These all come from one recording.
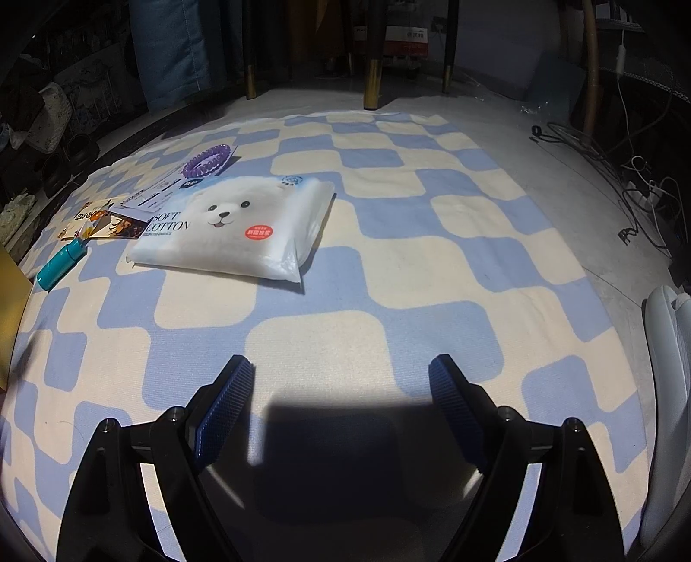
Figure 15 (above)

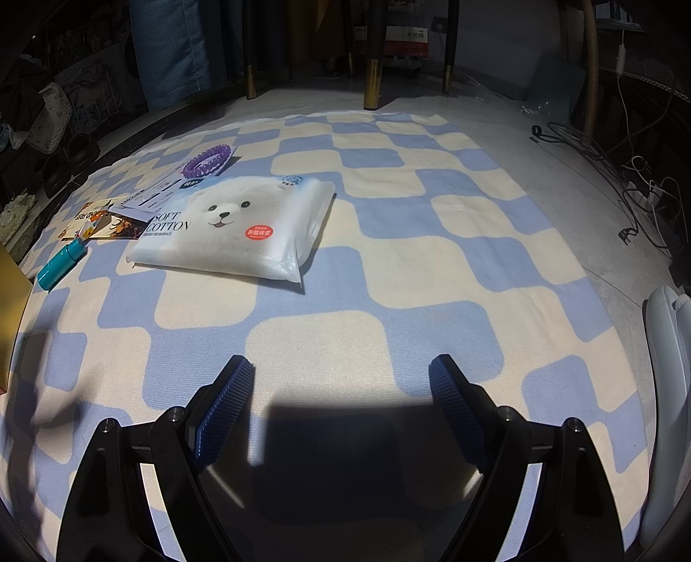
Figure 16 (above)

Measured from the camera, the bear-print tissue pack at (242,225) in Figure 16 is 140 mm away.
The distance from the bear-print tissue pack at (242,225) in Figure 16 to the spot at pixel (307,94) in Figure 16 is 485 mm.
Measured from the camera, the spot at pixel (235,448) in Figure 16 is 91 mm away.
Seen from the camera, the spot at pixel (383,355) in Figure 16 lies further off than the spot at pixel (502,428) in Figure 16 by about 55 mm.
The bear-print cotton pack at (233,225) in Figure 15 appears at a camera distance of 140 mm.
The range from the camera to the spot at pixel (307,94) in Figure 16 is 444 mm.
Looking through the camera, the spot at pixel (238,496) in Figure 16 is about 78 mm away.
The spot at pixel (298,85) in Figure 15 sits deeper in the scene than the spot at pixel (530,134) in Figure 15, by 180 mm.
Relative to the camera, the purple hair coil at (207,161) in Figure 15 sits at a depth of 231 mm.
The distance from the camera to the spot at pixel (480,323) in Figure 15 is 123 mm.
